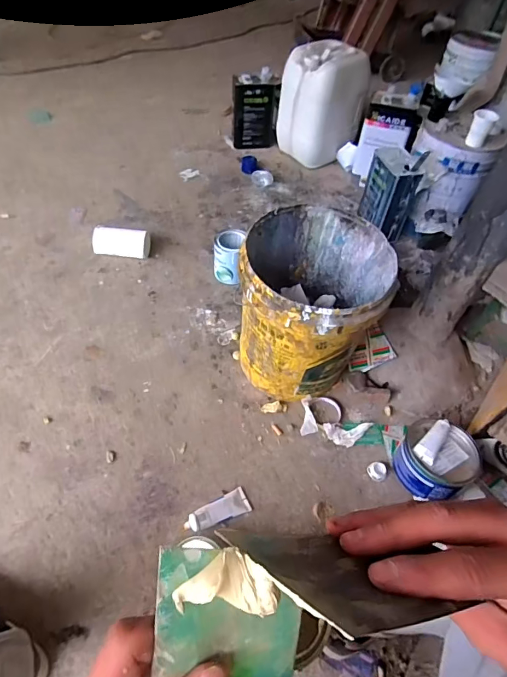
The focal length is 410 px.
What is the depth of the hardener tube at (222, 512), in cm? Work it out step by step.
Endpoints: (185, 529), (247, 496)
Physical size ≈ 14.2 cm
Size in pixels = √((247 - 185)² + (529 - 496)²) = 70 px
Depth = focal length · physical size / size in pixels = 410 · 14.2 / 70 = 83.2 cm
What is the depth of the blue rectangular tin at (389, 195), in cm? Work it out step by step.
Endpoints: (422, 154), (393, 241)
Physical size ≈ 30.1 cm
Size in pixels = √((422 - 393)² + (241 - 154)²) = 92 px
Depth = focal length · physical size / size in pixels = 410 · 30.1 / 92 = 134.1 cm
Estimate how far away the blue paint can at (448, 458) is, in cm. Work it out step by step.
Endpoints: (392, 460), (481, 460)
Physical size ≈ 19.2 cm
Size in pixels = 481 - 392 = 89 px
Depth = focal length · physical size / size in pixels = 410 · 19.2 / 89 = 88.4 cm
